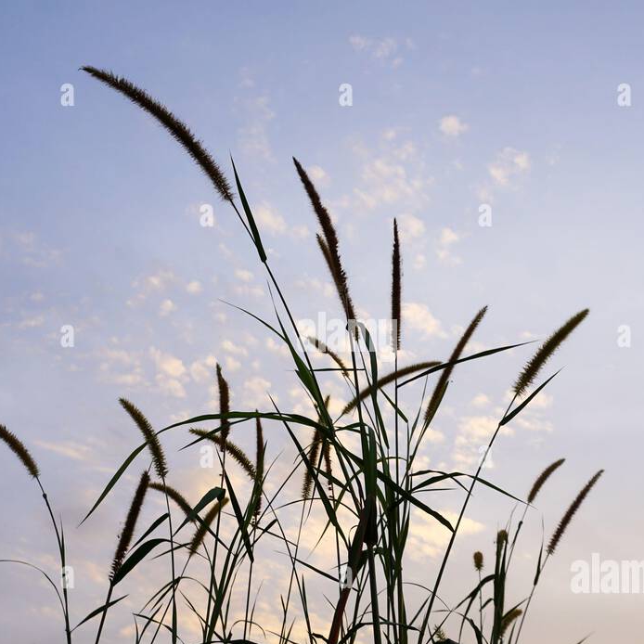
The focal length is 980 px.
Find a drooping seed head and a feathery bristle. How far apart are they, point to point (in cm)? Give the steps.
Drooping seed head: pixel (7, 440), depth ≈ 91.9 cm
Feathery bristle: pixel (328, 242), depth ≈ 70.6 cm
Offset in the image plane ≈ 34.1 cm
Depth offset = 91.9 - 70.6 = 21.3 cm
Distance = √(offset in the image plane² + depth offset²) = √(34.1² + 21.3²) = 40.2 cm
